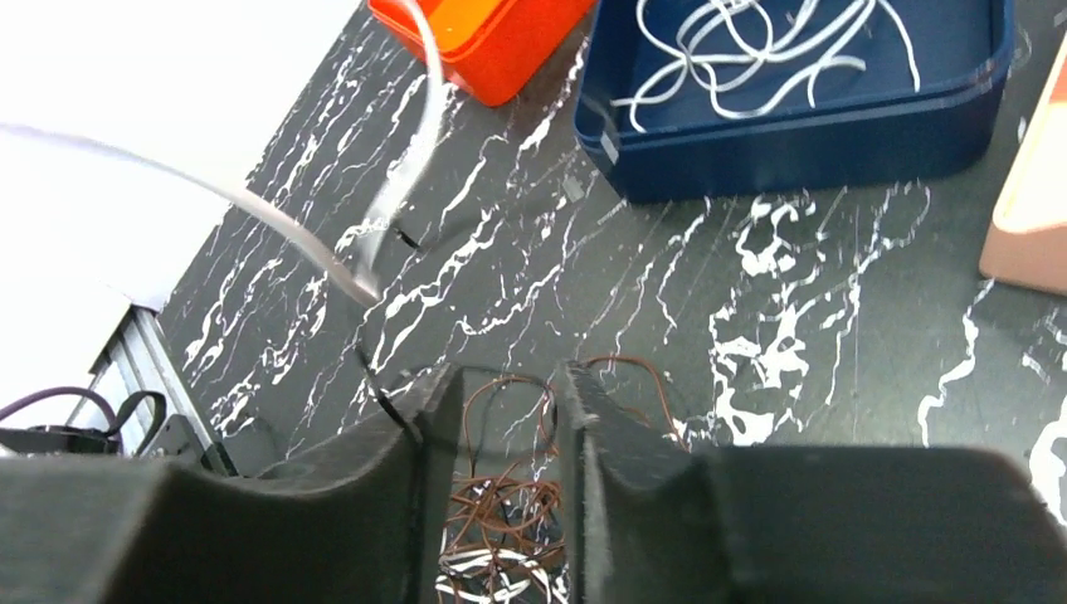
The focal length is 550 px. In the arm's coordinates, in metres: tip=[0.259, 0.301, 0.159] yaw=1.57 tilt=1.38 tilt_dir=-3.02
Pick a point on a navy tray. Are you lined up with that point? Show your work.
Navy tray: pixel (883, 132)
Going straight down, the gripper lands at: (679, 461)
Gap right in the picture ≈ 0.118 m
Gap up in the picture ≈ 0.112 m
Picture right, in the arm's axes = (cos(yaw), sin(yaw)) = (cos(1.57), sin(1.57)) = (0.001, 1.000)
Picture up, in the arm's axes = (-sin(yaw), cos(yaw)) = (-1.000, 0.001)
Move = gap right * picture right + gap up * picture up = 0.118 * (0.001, 1.000) + 0.112 * (-1.000, 0.001) = (-0.112, 0.118) m
Target = tip + move = (0.259, 0.301) + (-0.112, 0.118) = (0.147, 0.419) m
Length of the move = sqrt((-0.112)^2 + 0.118^2) = 0.163 m
Lined up (within 0.02 m)? 0.163 >= 0.02, so no
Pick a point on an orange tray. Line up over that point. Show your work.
Orange tray: pixel (498, 37)
Going straight down, the gripper lands at: (679, 461)
Gap right in the picture ≈ -0.071 m
Gap up in the picture ≈ 0.294 m
Picture right, in the arm's axes = (cos(yaw), sin(yaw)) = (cos(1.57), sin(1.57)) = (0.001, 1.000)
Picture up, in the arm's axes = (-sin(yaw), cos(yaw)) = (-1.000, 0.001)
Move = gap right * picture right + gap up * picture up = -0.071 * (0.001, 1.000) + 0.294 * (-1.000, 0.001) = (-0.294, -0.071) m
Target = tip + move = (0.259, 0.301) + (-0.294, -0.071) = (-0.035, 0.230) m
Length of the move = sqrt((-0.294)^2 + (-0.071)^2) = 0.302 m
Lined up to begin with (within 0.02 m)? 0.302 >= 0.02, so no
